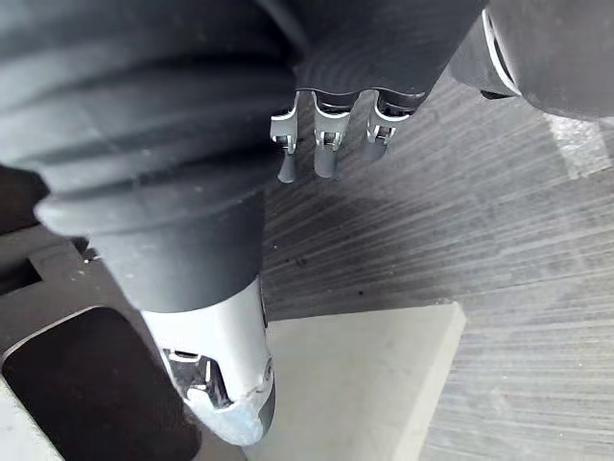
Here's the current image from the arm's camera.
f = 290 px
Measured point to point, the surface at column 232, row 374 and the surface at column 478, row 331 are 82.8 centimetres apart.
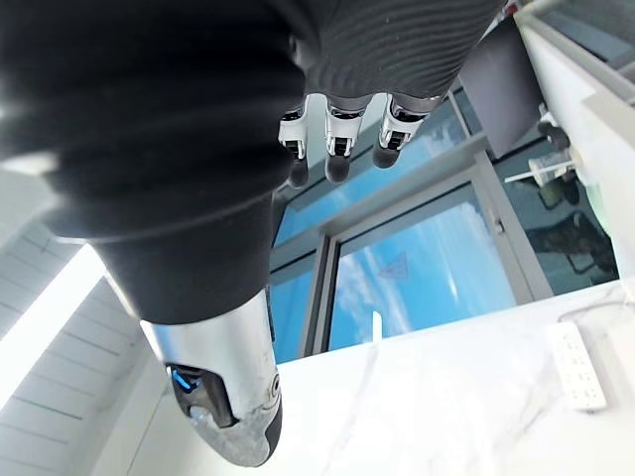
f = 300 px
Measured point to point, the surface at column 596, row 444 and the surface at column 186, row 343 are 91.7 centimetres apart.
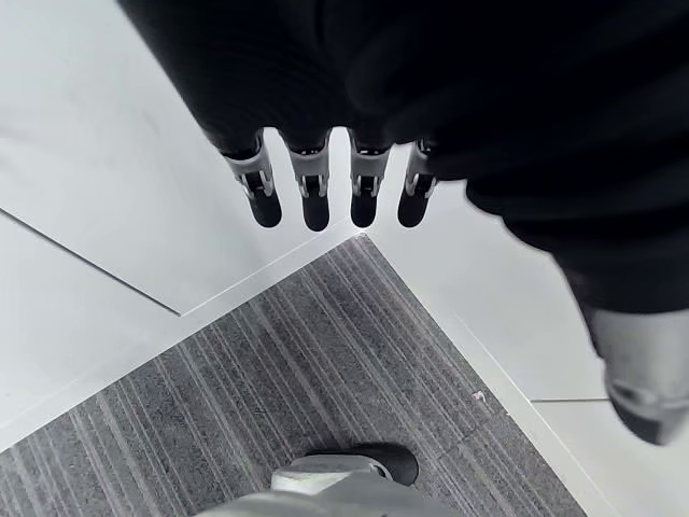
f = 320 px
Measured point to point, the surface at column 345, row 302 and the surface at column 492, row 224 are 38.4 centimetres apart.
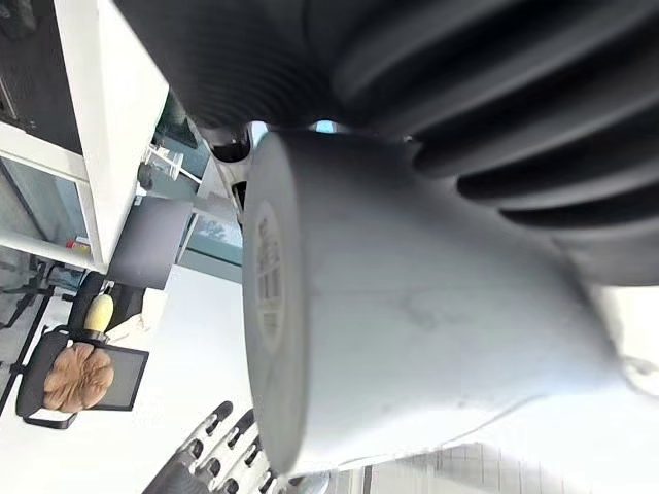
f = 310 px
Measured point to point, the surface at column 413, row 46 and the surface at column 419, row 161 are 2.1 centimetres apart.
